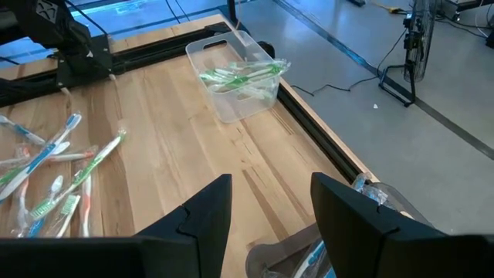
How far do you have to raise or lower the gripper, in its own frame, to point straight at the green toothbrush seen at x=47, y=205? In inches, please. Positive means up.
-6.6
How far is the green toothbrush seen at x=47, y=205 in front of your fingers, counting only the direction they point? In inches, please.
8.5
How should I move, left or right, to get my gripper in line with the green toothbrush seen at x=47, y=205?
left
